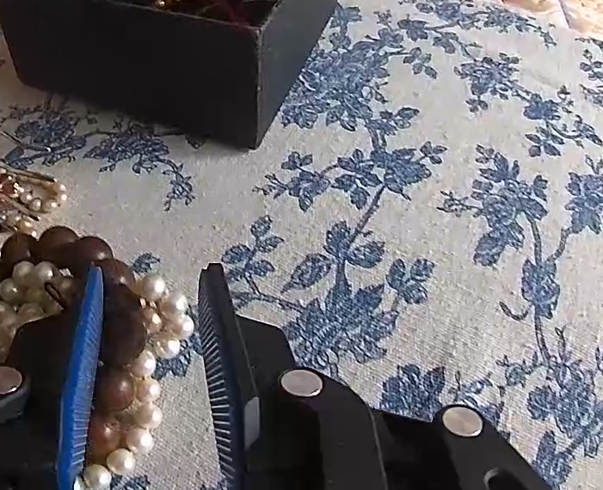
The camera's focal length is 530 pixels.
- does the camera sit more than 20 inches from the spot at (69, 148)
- No.
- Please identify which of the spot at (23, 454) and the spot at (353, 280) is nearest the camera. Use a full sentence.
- Weighing the spot at (23, 454) against the spot at (353, 280) for camera distance, the nearer is the spot at (23, 454).
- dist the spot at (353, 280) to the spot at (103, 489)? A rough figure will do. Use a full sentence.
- The actual distance between the spot at (353, 280) and the spot at (103, 489) is close to 4 inches.
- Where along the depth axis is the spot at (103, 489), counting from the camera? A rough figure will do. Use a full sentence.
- The spot at (103, 489) lies at roughly 5 inches from the camera.
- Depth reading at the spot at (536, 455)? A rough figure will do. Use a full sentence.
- In this image, the depth of the spot at (536, 455) is roughly 6 inches.
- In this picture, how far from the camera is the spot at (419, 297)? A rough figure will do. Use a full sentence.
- The z-distance from the camera to the spot at (419, 297) is 7 inches.
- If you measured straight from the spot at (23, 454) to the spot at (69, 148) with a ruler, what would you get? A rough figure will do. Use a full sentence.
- The spot at (23, 454) and the spot at (69, 148) sit about 7 inches from each other.
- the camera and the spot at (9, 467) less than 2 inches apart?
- No.
